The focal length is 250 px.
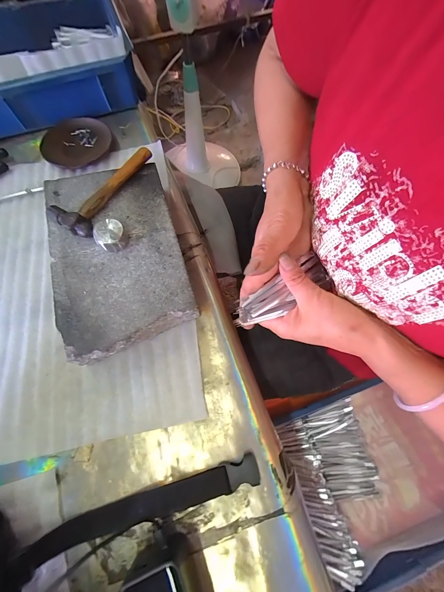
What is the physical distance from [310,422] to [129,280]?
1.503 feet

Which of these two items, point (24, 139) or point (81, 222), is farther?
point (24, 139)

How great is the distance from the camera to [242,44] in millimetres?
1283

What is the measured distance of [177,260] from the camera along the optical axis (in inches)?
11.67

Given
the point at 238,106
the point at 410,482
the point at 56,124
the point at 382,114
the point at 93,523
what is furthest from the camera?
the point at 238,106

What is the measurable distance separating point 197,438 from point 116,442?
0.092 m

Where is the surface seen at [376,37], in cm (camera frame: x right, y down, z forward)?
(10.5, -17.6, 16.8)

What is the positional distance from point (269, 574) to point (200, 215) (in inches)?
19.61

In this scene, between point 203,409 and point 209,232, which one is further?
point 209,232

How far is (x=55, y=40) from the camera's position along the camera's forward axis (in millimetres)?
538

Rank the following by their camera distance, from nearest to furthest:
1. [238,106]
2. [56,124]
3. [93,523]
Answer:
1. [93,523]
2. [56,124]
3. [238,106]

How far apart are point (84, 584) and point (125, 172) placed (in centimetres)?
45.3

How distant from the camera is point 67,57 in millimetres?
382

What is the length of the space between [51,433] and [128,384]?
0.091 metres

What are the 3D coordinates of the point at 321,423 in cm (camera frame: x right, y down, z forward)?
(20.6, 26.4, 51.0)

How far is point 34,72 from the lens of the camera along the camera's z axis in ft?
1.297

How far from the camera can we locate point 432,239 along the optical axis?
0.547 feet

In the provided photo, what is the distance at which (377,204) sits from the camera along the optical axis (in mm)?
189

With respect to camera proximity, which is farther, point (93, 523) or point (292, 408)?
point (292, 408)

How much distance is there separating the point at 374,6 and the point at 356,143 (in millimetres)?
78

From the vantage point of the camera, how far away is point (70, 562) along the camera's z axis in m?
0.243

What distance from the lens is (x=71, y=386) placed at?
0.297 meters

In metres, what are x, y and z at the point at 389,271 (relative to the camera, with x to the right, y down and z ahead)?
(0.131, -0.019, 0.193)
